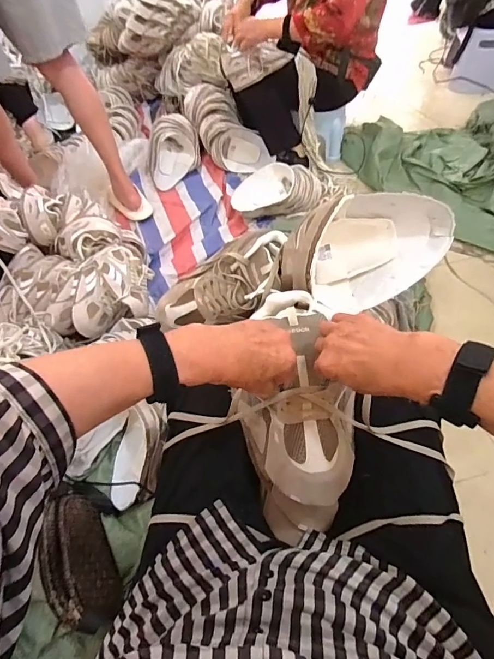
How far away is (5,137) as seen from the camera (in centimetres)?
138.4

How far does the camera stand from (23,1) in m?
1.012

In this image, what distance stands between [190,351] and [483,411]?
22.9 cm

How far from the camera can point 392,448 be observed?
18.40 inches

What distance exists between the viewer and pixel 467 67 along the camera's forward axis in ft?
6.212

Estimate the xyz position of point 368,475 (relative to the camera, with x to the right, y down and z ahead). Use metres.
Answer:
(0.143, 0.172, 0.471)

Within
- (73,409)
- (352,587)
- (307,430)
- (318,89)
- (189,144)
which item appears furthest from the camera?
(189,144)

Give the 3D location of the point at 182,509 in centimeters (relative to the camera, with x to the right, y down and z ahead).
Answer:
(-7.4, 20.7, 45.8)

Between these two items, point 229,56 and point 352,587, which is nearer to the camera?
point 352,587

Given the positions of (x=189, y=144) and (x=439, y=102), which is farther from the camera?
(x=439, y=102)

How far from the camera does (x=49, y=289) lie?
1.065 meters

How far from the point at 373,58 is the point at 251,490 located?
5.195 feet

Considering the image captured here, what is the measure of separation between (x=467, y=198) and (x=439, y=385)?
136.9 cm

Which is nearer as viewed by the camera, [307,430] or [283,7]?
[307,430]

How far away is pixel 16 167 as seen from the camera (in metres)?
1.449

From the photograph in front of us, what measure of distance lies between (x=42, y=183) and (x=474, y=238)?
174.4cm

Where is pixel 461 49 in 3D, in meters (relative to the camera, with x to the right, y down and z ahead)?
(1.023, -1.336, 1.900)

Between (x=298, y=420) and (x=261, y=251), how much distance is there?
0.884ft

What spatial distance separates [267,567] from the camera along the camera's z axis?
15.30 inches

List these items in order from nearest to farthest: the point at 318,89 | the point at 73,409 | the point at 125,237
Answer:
the point at 73,409 → the point at 125,237 → the point at 318,89

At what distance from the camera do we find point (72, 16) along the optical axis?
1.129m

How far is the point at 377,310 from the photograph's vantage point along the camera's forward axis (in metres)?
0.951

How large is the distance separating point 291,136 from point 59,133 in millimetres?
1278
